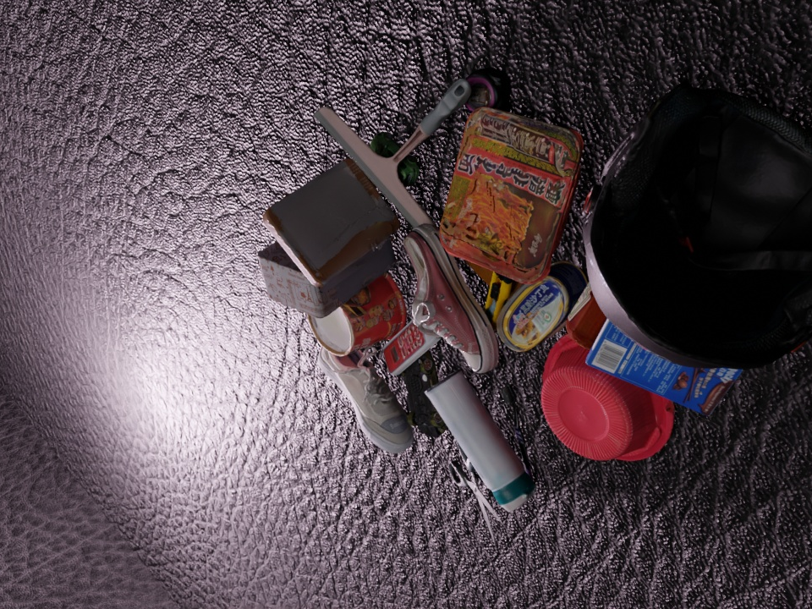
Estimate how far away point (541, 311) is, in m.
0.990
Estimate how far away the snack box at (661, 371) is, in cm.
90.1
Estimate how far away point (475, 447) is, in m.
1.147
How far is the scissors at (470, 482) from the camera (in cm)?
123.9
